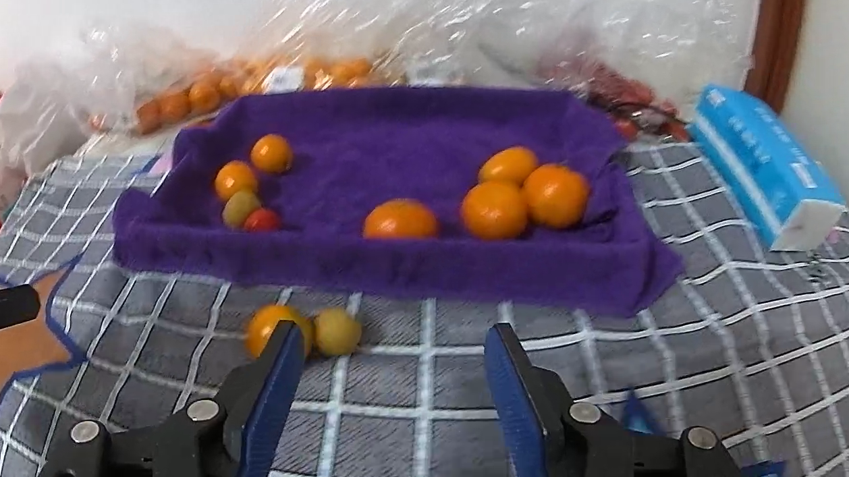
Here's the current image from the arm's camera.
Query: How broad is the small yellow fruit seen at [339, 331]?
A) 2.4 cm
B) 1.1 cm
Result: A
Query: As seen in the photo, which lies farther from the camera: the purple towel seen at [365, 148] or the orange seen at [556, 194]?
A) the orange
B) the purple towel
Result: B
